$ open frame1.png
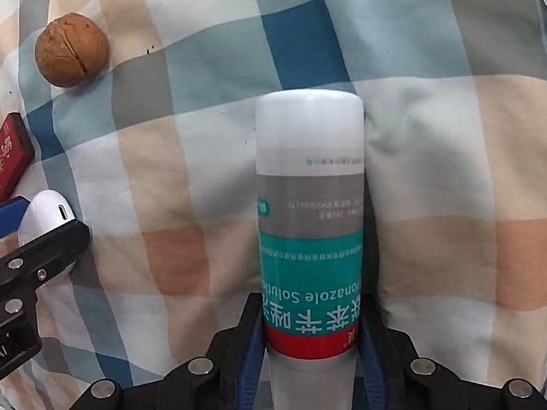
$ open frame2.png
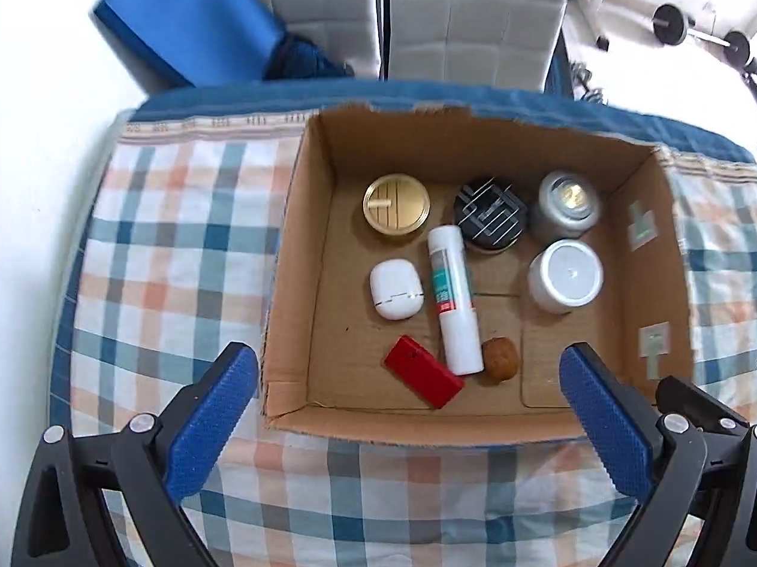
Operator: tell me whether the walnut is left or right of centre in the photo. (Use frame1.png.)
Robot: left
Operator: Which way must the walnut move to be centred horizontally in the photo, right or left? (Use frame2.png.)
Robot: left
